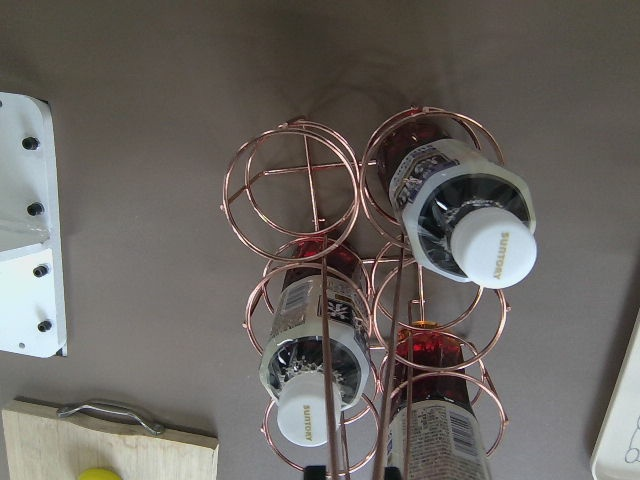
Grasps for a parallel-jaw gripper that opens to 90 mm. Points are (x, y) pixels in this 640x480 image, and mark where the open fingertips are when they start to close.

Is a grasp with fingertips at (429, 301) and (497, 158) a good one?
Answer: Yes

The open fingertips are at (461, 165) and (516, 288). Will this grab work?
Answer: Yes

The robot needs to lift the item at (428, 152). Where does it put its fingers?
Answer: [[470, 299], [519, 153]]

